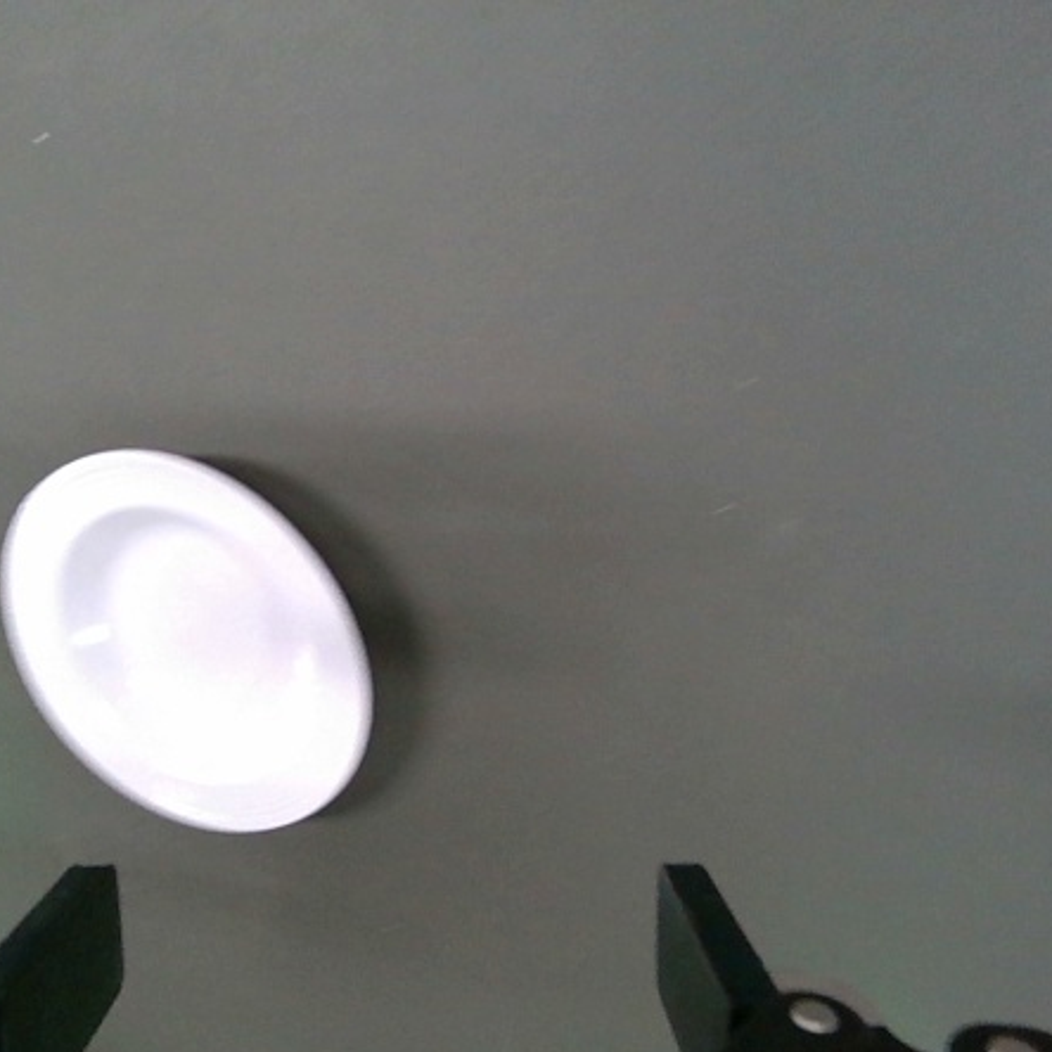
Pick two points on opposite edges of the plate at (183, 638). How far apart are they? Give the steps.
True size ≈ 21.9 cm
Opposite edges: (33, 489), (337, 793)
Apparent size = √((337 - 33)² + (793 - 489)²) = 430 px
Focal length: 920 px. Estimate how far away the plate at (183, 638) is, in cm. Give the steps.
Depth = focal length × true size / apparent size = 920 × 21.9 / 430 = 46.9 cm
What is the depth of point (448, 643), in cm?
45.2
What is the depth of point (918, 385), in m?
0.335
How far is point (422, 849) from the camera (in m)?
0.510
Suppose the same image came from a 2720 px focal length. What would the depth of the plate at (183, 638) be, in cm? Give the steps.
Depth = focal length × true size / apparent size = 2720 × 21.9 / 430 = 138.5 cm
